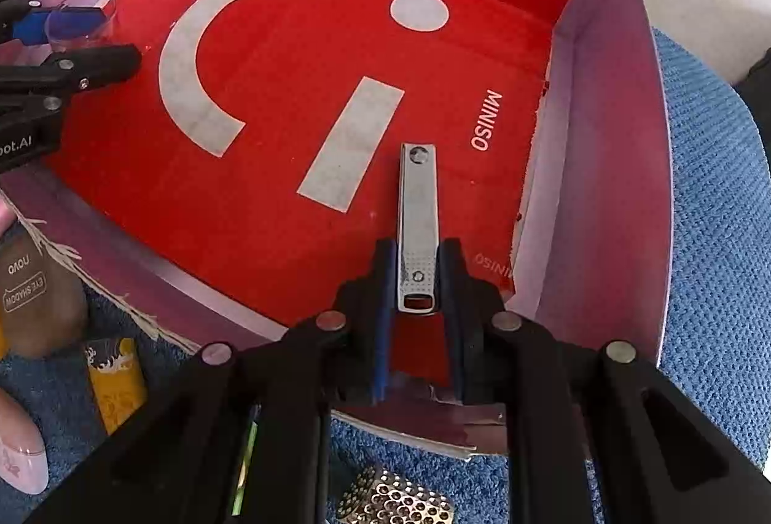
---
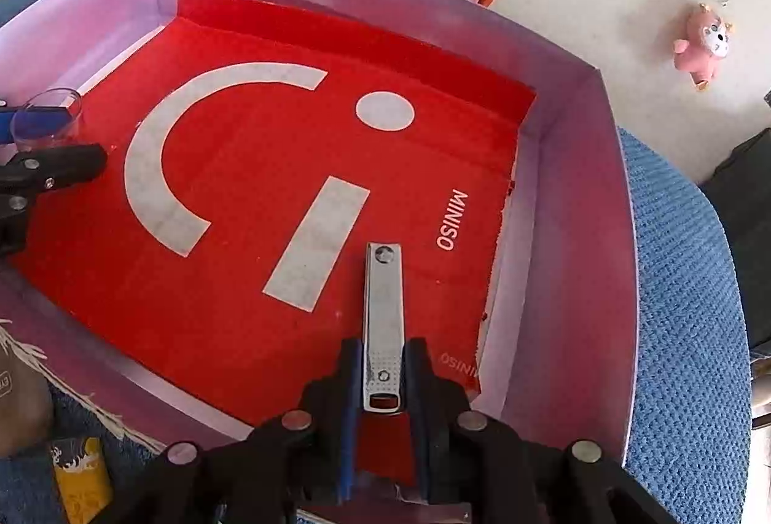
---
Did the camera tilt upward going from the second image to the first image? no
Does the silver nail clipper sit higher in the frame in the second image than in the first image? no
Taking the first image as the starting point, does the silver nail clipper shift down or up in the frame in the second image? down
